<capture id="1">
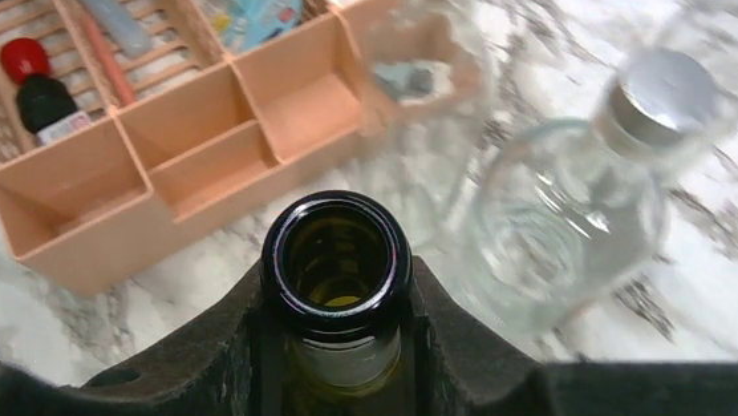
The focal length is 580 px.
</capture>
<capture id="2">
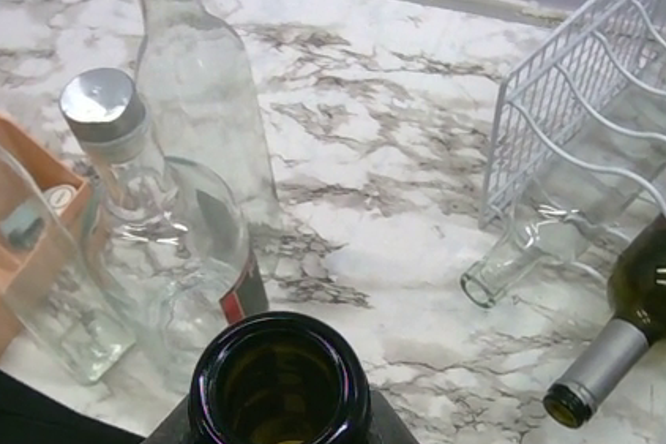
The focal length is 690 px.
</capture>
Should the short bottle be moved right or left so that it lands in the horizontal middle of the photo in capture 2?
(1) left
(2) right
2
